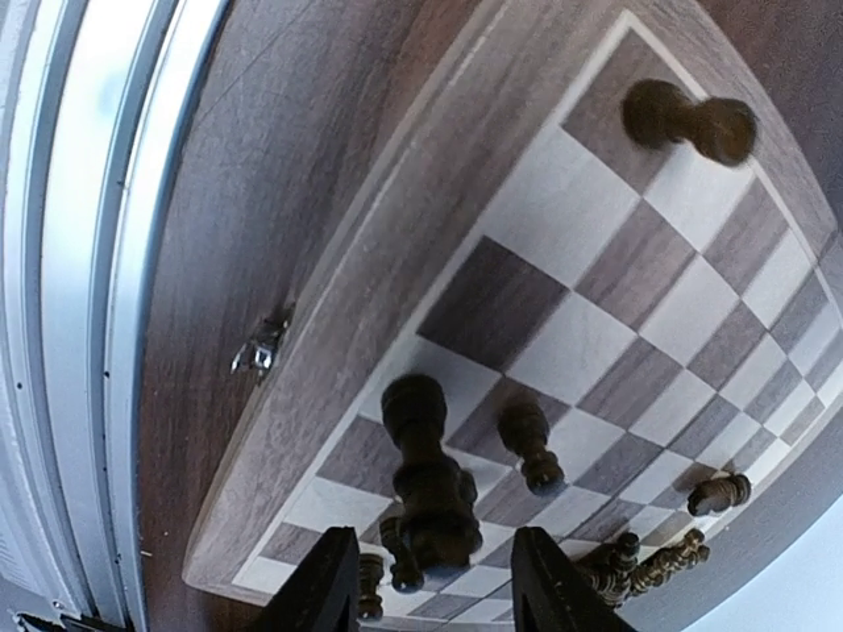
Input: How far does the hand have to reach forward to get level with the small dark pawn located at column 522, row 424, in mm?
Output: Approximately 41 millimetres.
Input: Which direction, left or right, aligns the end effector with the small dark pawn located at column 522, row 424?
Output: It's right for the small dark pawn located at column 522, row 424.
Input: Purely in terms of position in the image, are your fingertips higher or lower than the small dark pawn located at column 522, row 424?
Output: The fingertips are lower in the image.
